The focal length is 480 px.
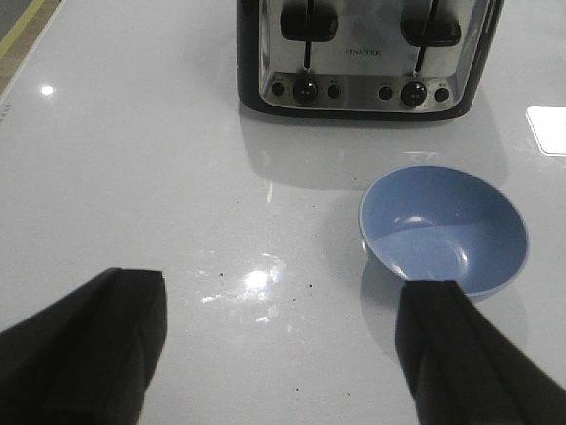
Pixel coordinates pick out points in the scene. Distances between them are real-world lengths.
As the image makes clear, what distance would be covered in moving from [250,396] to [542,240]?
30.0cm

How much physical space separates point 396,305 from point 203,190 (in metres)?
0.22

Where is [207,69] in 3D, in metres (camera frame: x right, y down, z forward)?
(-0.097, -0.182, 0.614)

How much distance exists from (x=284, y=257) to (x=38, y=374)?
36.2 cm

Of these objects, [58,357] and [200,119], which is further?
[200,119]

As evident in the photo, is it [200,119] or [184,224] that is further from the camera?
[200,119]

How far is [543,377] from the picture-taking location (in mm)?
79

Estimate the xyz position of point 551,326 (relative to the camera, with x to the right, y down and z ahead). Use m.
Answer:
(0.218, 0.093, 0.396)

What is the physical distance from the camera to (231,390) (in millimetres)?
362

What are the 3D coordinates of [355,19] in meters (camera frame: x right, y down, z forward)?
(0.069, -0.183, 0.453)

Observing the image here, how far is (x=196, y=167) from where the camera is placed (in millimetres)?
505

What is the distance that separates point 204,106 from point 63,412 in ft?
1.71

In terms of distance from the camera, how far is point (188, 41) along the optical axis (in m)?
0.65

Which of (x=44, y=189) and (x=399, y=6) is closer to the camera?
(x=399, y=6)

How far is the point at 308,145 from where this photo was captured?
0.53 meters

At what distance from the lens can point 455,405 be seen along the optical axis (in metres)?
0.08

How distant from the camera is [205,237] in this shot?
0.45 m

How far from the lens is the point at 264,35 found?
0.47 metres

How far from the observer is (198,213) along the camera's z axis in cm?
46.7

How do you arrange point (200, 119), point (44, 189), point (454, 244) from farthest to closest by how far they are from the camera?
point (200, 119) → point (44, 189) → point (454, 244)

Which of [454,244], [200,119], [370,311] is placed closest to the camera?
[370,311]

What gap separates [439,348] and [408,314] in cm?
1.6

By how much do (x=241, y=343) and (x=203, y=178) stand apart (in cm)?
18.3
